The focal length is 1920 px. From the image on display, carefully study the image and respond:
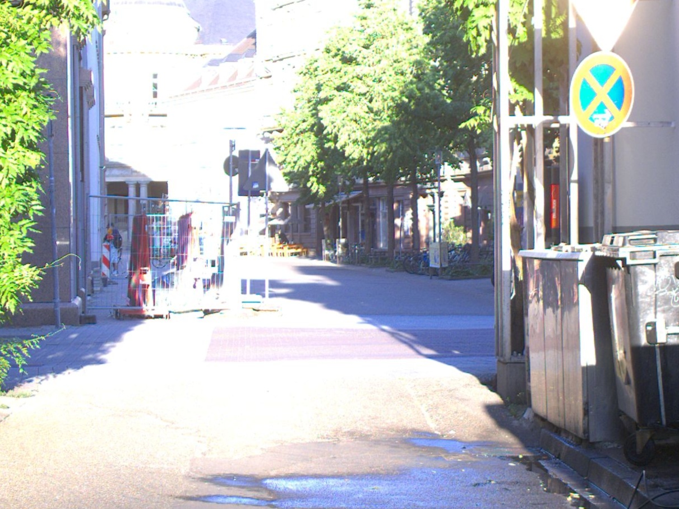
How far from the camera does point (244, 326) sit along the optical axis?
30.0 m

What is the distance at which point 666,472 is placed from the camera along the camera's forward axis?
1119cm

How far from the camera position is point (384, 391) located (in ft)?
55.3

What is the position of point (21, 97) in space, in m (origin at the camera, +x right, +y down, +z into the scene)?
(-2.56, -1.26, 15.39)

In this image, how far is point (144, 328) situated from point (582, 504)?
738 inches

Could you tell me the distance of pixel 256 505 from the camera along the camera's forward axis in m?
10.7

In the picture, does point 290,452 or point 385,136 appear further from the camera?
point 385,136

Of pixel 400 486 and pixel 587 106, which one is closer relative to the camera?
pixel 400 486

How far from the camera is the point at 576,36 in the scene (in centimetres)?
1608

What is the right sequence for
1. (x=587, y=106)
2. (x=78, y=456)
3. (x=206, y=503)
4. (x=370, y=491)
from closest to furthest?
(x=206, y=503) → (x=370, y=491) → (x=78, y=456) → (x=587, y=106)

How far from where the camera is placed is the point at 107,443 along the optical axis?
13302 mm

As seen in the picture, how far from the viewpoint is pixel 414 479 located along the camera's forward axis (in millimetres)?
11947

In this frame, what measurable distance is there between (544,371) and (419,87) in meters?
49.5

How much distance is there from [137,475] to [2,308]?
3730mm

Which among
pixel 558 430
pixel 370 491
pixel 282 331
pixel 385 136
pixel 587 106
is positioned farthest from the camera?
pixel 385 136

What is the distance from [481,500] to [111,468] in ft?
8.00

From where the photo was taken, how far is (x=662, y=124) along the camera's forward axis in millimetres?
14577

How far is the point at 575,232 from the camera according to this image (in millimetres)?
16931

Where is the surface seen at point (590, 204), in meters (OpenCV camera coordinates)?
(2.04, -0.40, 15.73)

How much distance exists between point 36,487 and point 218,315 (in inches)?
865

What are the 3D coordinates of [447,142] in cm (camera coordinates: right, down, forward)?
(438, -451, 7836)

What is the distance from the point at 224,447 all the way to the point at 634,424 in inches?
113

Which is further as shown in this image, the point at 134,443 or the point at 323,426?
the point at 323,426
